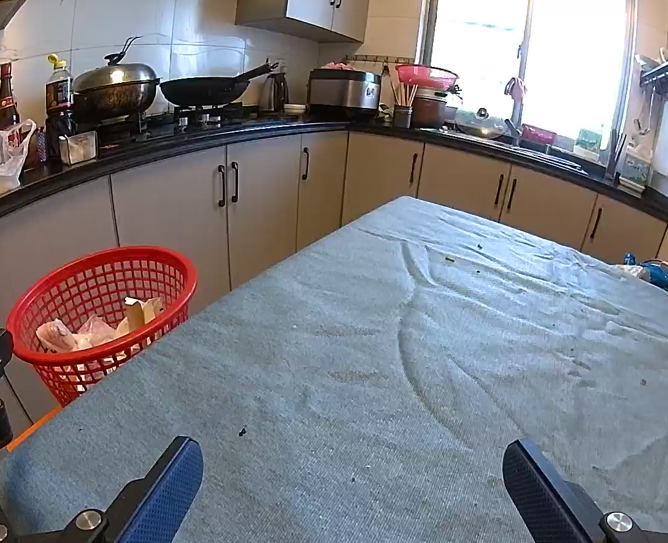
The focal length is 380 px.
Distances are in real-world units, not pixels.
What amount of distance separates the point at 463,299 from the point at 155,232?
81.9cm

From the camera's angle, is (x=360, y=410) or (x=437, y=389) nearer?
(x=360, y=410)

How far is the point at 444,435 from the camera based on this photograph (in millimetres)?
205

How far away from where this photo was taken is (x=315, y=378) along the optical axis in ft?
0.799

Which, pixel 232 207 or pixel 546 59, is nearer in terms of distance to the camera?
pixel 232 207

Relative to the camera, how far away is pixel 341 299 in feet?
1.107

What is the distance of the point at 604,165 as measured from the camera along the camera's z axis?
1502mm

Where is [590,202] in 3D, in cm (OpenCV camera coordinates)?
(99.3, -31.6, 122.0)

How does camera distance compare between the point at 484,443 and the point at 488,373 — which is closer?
the point at 484,443

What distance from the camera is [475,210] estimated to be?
4.871 feet

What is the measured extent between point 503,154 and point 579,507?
1.527 meters

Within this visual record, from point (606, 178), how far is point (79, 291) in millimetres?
2012

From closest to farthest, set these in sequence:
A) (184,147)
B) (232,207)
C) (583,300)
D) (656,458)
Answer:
(656,458) < (583,300) < (184,147) < (232,207)

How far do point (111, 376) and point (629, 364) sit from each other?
18.04 inches

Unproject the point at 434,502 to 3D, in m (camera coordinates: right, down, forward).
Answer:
(0.052, 0.118, 0.163)

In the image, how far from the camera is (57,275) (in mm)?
350

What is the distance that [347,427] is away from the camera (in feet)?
0.679

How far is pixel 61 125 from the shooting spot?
689 mm

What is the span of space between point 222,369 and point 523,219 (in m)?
1.447

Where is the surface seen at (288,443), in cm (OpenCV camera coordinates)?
(-2.6, 9.4, 19.2)

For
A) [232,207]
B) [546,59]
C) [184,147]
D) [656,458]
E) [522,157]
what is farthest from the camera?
[546,59]

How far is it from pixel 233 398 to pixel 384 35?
7.350ft

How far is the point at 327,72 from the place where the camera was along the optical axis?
156.4cm
